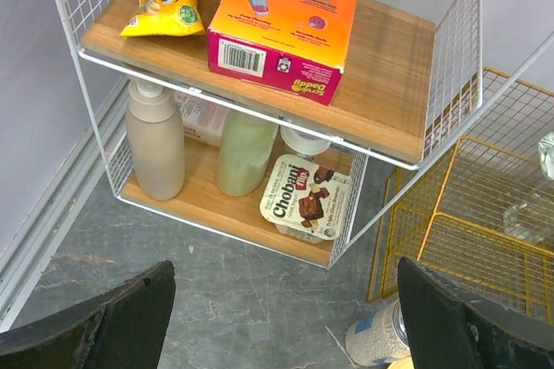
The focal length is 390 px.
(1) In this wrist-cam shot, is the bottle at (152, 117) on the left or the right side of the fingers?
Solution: It's left for the bottle at (152, 117).
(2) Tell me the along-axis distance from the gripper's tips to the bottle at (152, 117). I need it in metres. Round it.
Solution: Looks like 0.25 m.
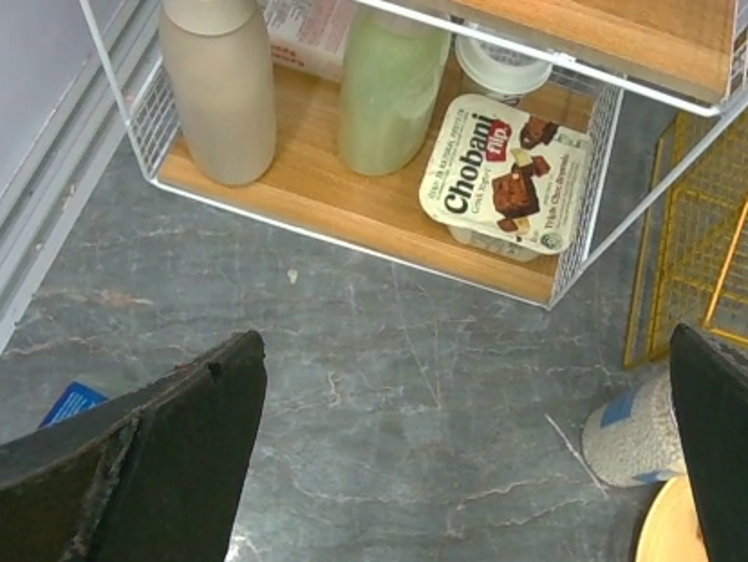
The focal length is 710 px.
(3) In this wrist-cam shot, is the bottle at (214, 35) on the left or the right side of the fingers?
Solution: It's left for the bottle at (214, 35).
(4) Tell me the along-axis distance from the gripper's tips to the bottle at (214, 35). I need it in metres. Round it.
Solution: Looks like 0.25 m.
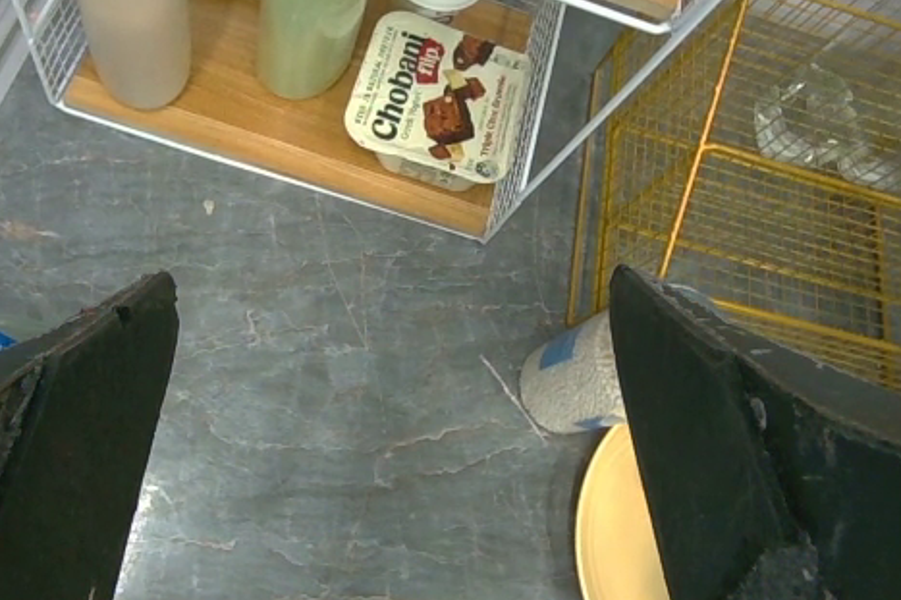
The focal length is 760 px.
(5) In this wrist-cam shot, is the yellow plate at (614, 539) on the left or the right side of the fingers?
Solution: It's right for the yellow plate at (614, 539).
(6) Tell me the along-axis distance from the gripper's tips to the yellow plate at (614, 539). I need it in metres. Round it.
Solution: Looks like 0.05 m.
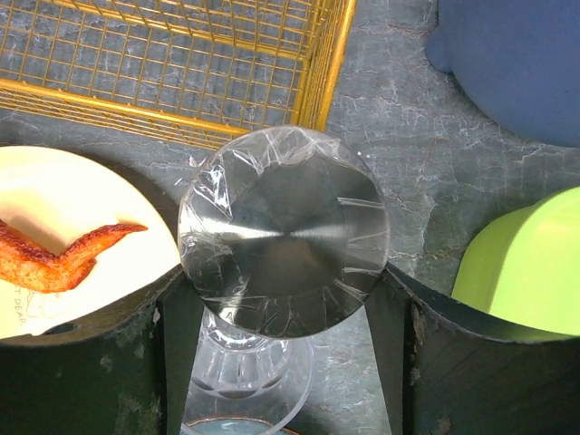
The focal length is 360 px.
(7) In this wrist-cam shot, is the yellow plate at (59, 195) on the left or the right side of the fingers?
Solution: It's left for the yellow plate at (59, 195).
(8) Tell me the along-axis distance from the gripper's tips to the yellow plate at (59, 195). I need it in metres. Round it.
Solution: Looks like 0.09 m.
